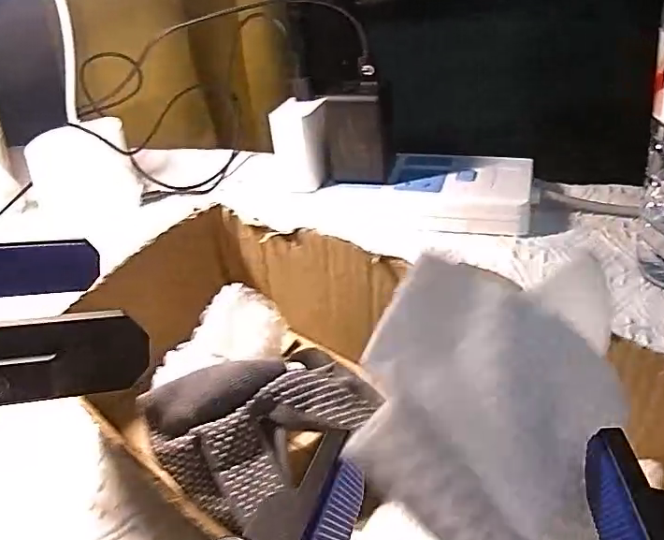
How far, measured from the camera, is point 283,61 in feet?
2.020

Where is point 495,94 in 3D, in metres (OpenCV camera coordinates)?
(0.233, -0.262, 0.802)

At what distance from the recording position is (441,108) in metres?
0.830

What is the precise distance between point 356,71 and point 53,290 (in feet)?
0.856

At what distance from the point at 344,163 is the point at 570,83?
541mm

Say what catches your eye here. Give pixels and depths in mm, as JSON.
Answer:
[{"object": "white sheet", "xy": [492, 428], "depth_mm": 109}, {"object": "glove", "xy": [258, 418], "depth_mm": 219}]

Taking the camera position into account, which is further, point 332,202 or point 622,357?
point 332,202

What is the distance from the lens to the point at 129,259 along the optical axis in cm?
28.2

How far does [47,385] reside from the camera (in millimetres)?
115

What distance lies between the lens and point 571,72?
0.756 m

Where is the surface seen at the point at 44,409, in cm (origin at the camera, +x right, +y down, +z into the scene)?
(-17.0, 7.5, 29.7)

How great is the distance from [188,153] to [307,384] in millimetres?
358

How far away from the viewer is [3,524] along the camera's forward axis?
23.5 centimetres

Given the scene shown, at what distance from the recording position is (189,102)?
625 millimetres

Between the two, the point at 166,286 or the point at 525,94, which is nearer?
the point at 166,286

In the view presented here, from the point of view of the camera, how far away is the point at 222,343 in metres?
0.258

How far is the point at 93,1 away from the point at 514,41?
1.846ft

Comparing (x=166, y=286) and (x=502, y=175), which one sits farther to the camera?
(x=502, y=175)
